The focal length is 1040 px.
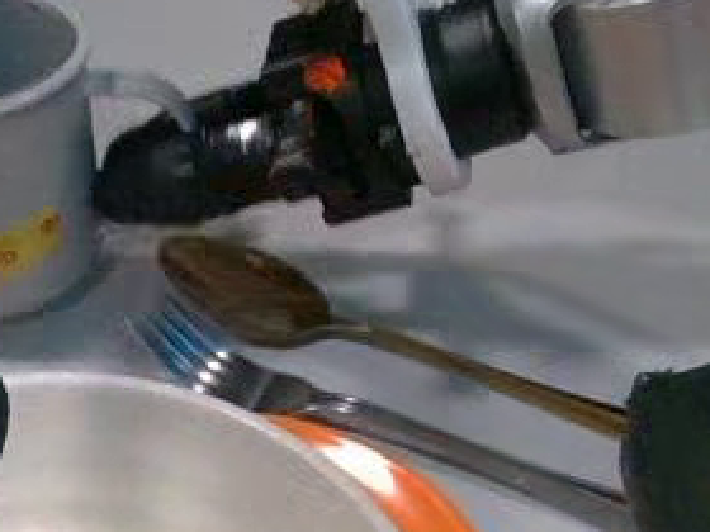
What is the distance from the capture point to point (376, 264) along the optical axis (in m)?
0.36

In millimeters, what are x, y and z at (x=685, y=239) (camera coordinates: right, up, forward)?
(117, 9, 388)

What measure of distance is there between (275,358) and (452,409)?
0.06 meters

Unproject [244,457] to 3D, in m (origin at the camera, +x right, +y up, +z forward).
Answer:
(-0.023, -0.040, 0.212)

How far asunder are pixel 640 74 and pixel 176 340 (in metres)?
0.16

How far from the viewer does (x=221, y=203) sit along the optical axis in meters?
0.32

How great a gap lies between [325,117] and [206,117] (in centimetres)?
4.2

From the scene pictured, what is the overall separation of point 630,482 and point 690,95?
0.20 meters

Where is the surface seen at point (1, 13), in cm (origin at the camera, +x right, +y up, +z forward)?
(-11.3, 8.1, 32.2)

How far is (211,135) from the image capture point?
30.7cm

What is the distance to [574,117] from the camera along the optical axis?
29.4 centimetres

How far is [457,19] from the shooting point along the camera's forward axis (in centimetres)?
29.0

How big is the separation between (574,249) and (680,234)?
0.133 feet

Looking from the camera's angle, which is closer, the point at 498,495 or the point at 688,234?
the point at 498,495

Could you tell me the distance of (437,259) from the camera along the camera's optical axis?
1.219ft

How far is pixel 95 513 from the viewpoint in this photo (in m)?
0.22

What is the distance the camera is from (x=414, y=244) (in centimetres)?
37.7

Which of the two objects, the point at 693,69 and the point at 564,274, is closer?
the point at 693,69

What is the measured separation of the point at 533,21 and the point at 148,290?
154 millimetres

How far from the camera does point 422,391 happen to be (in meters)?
0.32

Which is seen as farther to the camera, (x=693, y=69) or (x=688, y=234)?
(x=688, y=234)
